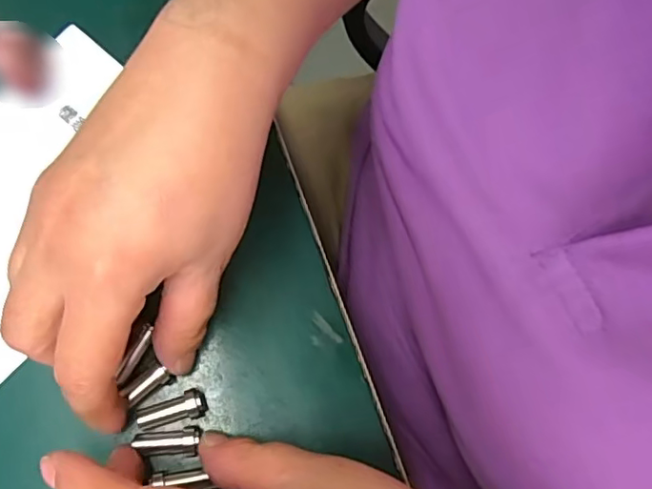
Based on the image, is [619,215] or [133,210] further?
[619,215]

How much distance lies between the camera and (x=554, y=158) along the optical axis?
0.694ft

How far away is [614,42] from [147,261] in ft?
0.533

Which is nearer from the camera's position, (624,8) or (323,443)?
(624,8)

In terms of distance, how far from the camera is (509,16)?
21.6cm

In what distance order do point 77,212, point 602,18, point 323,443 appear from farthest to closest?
point 323,443
point 602,18
point 77,212

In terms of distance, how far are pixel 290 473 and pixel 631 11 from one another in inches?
7.13

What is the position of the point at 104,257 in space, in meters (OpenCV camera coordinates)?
(-0.068, 0.004, 0.174)

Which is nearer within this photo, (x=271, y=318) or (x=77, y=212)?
(x=77, y=212)

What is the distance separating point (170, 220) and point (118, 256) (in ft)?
0.063

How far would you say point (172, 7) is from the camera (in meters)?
0.199

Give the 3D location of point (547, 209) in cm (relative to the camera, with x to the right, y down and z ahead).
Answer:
(7.4, -1.2, 20.9)

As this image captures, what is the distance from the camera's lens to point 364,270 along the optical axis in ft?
1.278

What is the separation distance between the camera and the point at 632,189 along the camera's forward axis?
20.1 cm

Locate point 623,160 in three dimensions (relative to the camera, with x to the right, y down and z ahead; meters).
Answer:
(0.094, -0.027, 0.201)

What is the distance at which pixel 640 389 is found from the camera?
0.183 meters

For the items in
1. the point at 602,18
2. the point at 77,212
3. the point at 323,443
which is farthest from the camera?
the point at 323,443

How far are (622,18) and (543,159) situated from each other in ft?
0.157

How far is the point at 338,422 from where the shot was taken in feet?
0.797

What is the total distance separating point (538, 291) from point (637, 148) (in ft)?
0.178

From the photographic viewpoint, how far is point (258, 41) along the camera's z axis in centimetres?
19.5

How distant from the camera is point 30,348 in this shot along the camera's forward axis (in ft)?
0.638

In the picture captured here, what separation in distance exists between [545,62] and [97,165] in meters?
0.153
